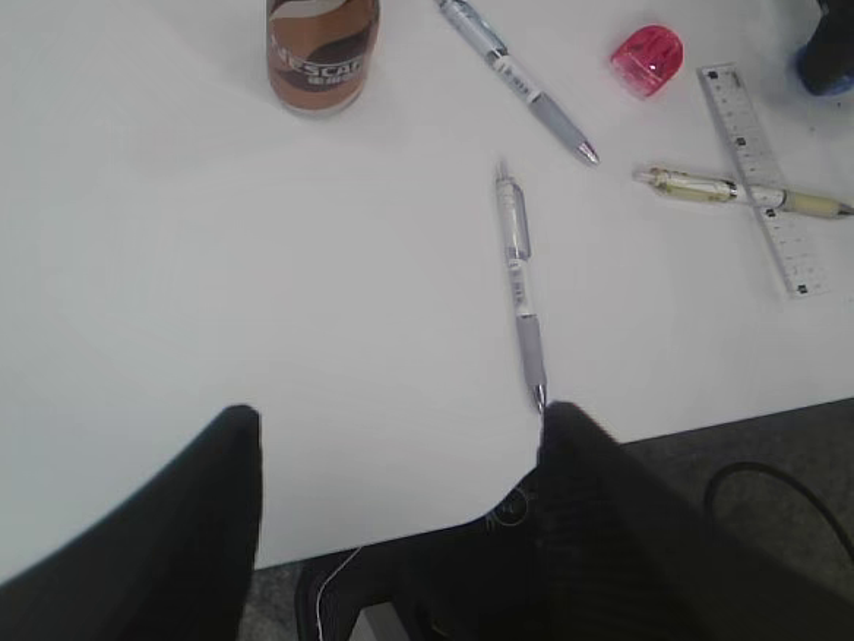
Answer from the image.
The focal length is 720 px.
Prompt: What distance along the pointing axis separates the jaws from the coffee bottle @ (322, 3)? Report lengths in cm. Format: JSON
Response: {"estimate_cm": 24.1}

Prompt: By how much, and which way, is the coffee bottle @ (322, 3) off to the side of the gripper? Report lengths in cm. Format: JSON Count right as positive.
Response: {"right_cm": -3.3}

